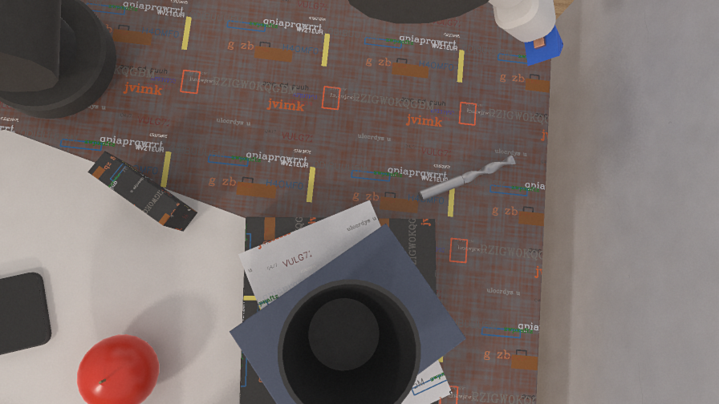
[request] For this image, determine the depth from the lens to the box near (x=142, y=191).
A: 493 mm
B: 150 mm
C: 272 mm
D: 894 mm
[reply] A
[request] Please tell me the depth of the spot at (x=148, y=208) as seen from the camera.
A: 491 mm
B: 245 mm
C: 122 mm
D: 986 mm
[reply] A
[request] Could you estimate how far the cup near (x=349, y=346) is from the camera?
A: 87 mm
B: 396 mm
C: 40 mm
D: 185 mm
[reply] B
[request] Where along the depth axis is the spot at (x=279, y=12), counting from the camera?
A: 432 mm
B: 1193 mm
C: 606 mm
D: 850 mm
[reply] C
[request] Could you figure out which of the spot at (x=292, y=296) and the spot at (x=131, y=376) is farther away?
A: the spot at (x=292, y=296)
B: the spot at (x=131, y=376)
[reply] B
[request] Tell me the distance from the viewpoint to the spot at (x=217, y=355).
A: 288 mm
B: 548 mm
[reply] B
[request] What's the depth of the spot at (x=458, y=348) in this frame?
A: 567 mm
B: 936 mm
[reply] A
